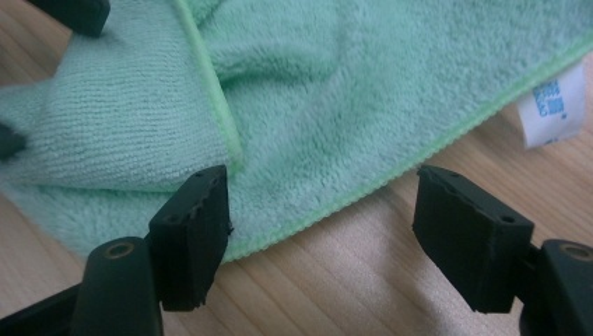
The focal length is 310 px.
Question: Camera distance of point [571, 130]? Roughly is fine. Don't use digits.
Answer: eleven centimetres

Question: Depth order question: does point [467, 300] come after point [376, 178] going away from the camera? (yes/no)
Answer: no

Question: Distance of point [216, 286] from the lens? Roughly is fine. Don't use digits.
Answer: ten centimetres

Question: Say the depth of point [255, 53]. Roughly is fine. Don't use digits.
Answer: twelve centimetres

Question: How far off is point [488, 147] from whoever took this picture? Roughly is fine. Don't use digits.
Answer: twelve centimetres

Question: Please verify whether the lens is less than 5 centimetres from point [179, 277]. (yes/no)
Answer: no

